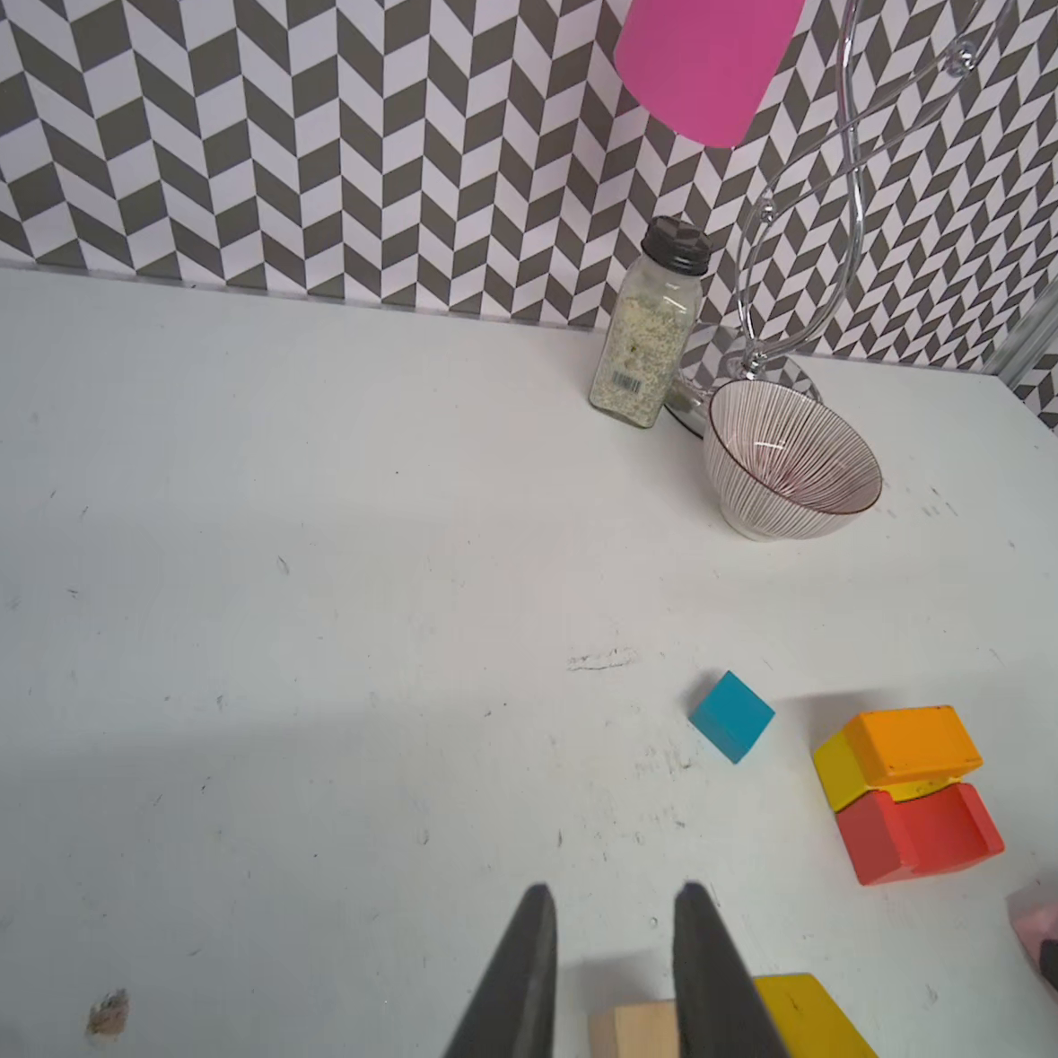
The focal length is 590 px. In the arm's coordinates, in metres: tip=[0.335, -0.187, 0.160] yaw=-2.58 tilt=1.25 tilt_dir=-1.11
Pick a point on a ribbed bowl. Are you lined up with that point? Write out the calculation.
Ribbed bowl: at (791, 465)
Going straight down, the gripper lands: below the picture
Offset right in the picture: about 0.169 m
Offset up in the picture: about 0.310 m
Picture right, in the arm's axes = (cos(yaw), sin(yaw)) = (cos(-2.58), sin(-2.58)) = (-0.846, -0.533)
Picture up, in the arm's axes = (-sin(yaw), cos(yaw)) = (0.533, -0.846)
Move = offset right * picture right + offset up * picture up = 0.169 * (-0.846, -0.533) + 0.310 * (0.533, -0.846) = (0.022, -0.352) m
Goal = tip + move = (0.335, -0.187) + (0.022, -0.352) = (0.357, -0.539) m
Distance to move = sqrt(0.022^2 + (-0.352)^2) = 0.353 m
Lined up (within 0.02 m)? 0.353 >= 0.02, so no
